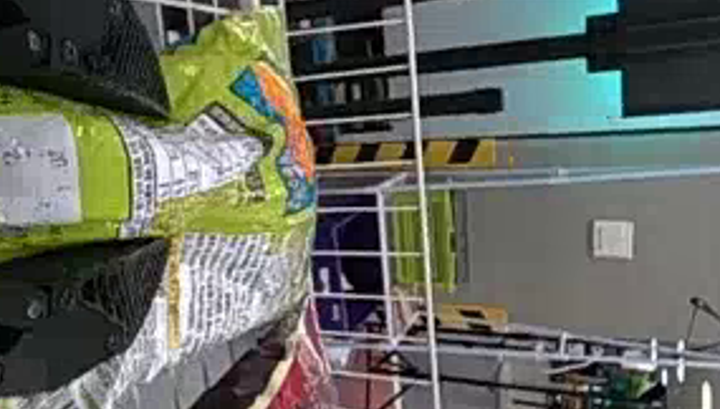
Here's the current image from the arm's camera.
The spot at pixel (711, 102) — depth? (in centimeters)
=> 109.5 centimeters
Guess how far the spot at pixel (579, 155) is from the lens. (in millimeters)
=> 1863 millimeters
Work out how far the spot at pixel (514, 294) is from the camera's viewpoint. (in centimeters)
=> 202.5 centimeters
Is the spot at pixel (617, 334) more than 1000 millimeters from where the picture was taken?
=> Yep
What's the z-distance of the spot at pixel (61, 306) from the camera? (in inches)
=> 5.2 inches
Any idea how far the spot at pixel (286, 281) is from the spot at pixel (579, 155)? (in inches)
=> 71.1 inches
